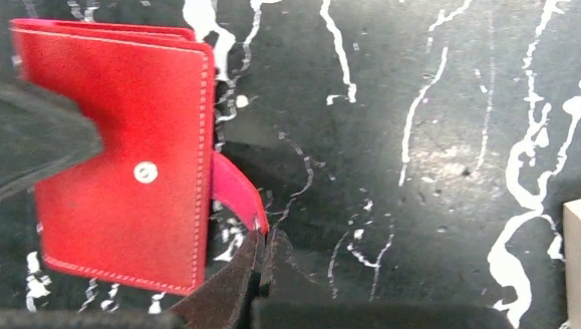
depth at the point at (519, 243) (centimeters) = 17.6
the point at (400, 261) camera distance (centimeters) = 18.5
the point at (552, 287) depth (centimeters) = 18.0
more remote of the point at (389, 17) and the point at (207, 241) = point at (207, 241)
